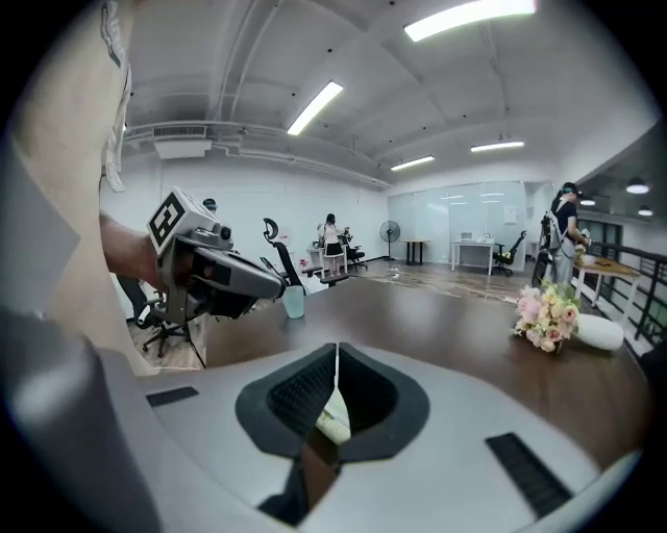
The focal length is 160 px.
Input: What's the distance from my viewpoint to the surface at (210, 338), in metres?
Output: around 0.393 m
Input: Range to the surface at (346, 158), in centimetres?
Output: around 399.5 cm
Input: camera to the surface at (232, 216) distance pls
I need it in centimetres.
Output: around 275.6 cm
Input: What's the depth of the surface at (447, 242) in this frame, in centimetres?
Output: around 400.2 cm
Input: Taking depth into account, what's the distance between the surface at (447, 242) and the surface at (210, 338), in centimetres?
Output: around 520.4 cm
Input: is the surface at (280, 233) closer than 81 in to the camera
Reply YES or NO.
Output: NO
